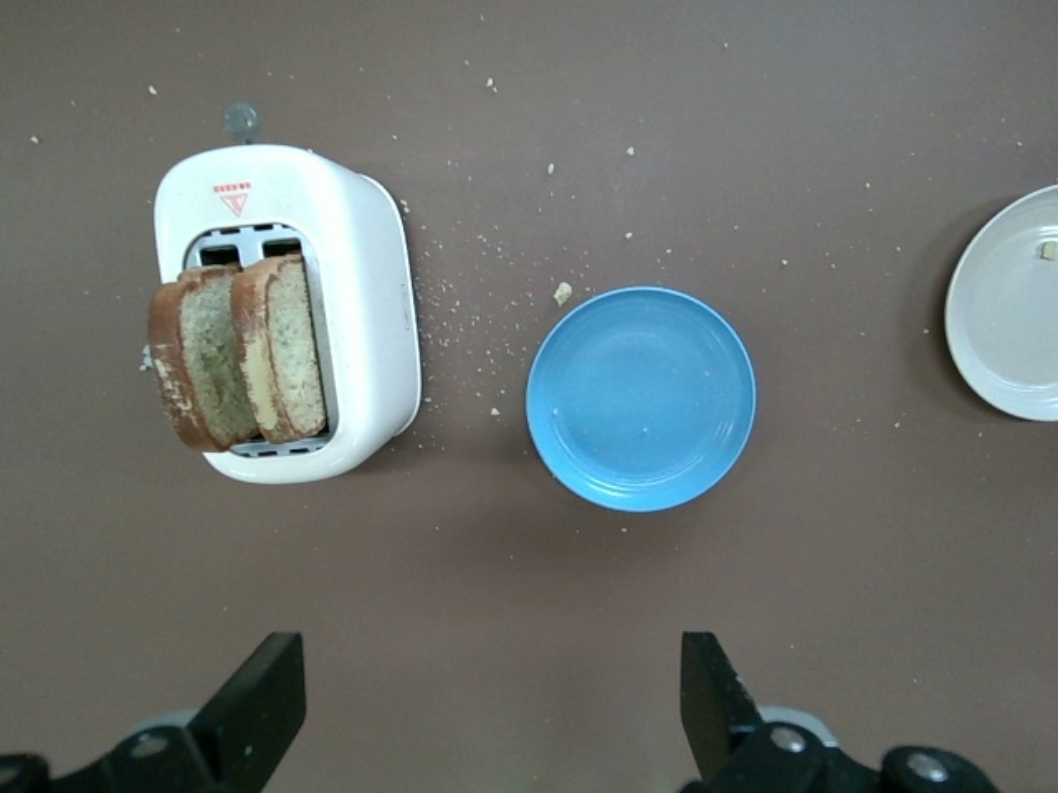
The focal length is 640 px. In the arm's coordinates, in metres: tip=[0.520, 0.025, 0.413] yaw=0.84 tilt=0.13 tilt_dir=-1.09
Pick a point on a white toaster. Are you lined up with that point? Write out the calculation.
White toaster: pixel (255, 202)
Spot straight below the gripper: (543, 380)
Offset right in the image: about -0.173 m
Offset up in the image: about 0.139 m
Image right, in the arm's axes = (cos(yaw), sin(yaw)) = (cos(0.84), sin(0.84)) = (0.667, 0.745)
Image up, in the arm's axes = (-sin(yaw), cos(yaw)) = (-0.745, 0.667)
Move = offset right * image right + offset up * image up = -0.173 * (0.667, 0.745) + 0.139 * (-0.745, 0.667) = (-0.219, -0.036) m
Target = tip + move = (0.520, 0.025) + (-0.219, -0.036) = (0.301, -0.011) m
Distance to move = sqrt((-0.219)^2 + (-0.036)^2) = 0.222 m
Lined up (within 0.02 m)? 0.222 >= 0.02, so no
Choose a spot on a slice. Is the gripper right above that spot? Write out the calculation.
Slice: pixel (270, 289)
Spot straight below the gripper: (543, 380)
Offset right in the image: about -0.142 m
Offset up in the image: about 0.086 m
Image right, in the arm's axes = (cos(yaw), sin(yaw)) = (cos(0.84), sin(0.84)) = (0.667, 0.745)
Image up, in the arm's axes = (-sin(yaw), cos(yaw)) = (-0.745, 0.667)
Move = offset right * image right + offset up * image up = -0.142 * (0.667, 0.745) + 0.086 * (-0.745, 0.667) = (-0.159, -0.048) m
Target = tip + move = (0.520, 0.025) + (-0.159, -0.048) = (0.361, -0.023) m
Distance to move = sqrt((-0.159)^2 + (-0.048)^2) = 0.166 m
Lined up (within 0.02 m)? 0.166 >= 0.02, so no
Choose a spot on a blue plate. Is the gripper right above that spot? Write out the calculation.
Blue plate: pixel (640, 397)
Spot straight below the gripper: (543, 380)
Offset right in the image: about 0.086 m
Offset up in the image: about -0.018 m
Image right, in the arm's axes = (cos(yaw), sin(yaw)) = (cos(0.84), sin(0.84)) = (0.667, 0.745)
Image up, in the arm's axes = (-sin(yaw), cos(yaw)) = (-0.745, 0.667)
Move = offset right * image right + offset up * image up = 0.086 * (0.667, 0.745) + (-0.018) * (-0.745, 0.667) = (0.071, 0.052) m
Target = tip + move = (0.520, 0.025) + (0.071, 0.052) = (0.591, 0.077) m
Distance to move = sqrt(0.071^2 + 0.052^2) = 0.088 m
Lined up (within 0.02 m)? 0.088 >= 0.02, so no
